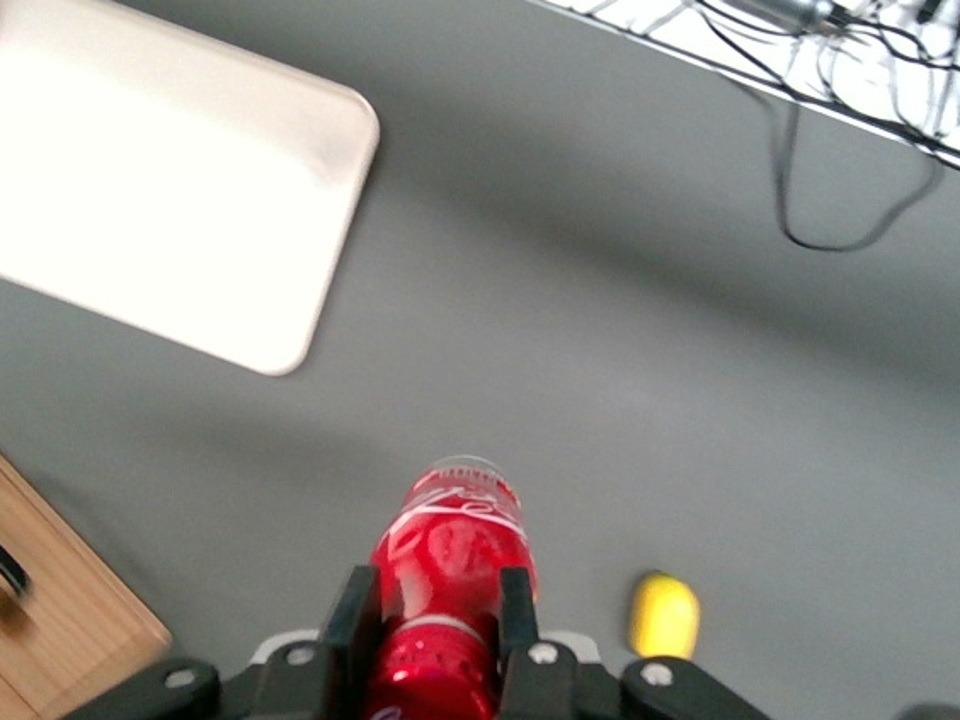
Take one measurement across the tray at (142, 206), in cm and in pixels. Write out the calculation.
Real span ≈ 27.1 cm
Opposite edges: (93, 310), (195, 34)
Span in pixels = √((195 − 93)² + (310 − 34)²) = 294 px
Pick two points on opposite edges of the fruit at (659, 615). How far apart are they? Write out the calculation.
Real span ≈ 6.3 cm
Opposite edges: (629, 614), (700, 617)
Span in pixels = √((700 − 629)² + (617 − 614)²) = 71 px
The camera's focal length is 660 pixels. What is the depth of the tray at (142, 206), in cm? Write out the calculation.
Depth = focal length × real span ÷ span in pixels = 660 × 27.1 ÷ 294 = 60.8 cm
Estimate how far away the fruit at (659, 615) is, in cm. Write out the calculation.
Depth = focal length × real span ÷ span in pixels = 660 × 6.3 ÷ 71 = 58.6 cm
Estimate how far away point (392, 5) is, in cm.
58.3
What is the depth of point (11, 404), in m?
0.624
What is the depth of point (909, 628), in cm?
61.3
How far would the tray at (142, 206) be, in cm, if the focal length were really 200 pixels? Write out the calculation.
Depth = focal length × real span ÷ span in pixels = 200 × 27.1 ÷ 294 = 18.4 cm
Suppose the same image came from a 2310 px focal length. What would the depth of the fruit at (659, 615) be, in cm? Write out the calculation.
Depth = focal length × real span ÷ span in pixels = 2310 × 6.3 ÷ 71 = 205.0 cm
